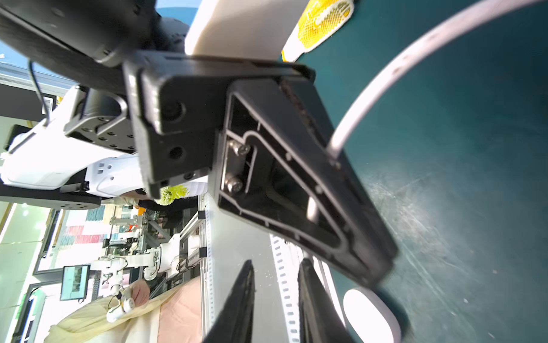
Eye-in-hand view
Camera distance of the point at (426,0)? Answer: Around 22 cm.
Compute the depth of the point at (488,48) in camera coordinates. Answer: I'd estimate 18 cm.
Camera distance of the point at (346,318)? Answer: 28 cm, roughly.
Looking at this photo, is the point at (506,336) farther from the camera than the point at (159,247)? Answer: No.
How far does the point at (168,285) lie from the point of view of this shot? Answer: About 99 cm from the camera.
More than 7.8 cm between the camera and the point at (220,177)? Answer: Yes.
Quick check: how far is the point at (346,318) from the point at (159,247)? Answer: My estimate is 90 cm.
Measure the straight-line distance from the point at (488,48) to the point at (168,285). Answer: It's about 123 cm.
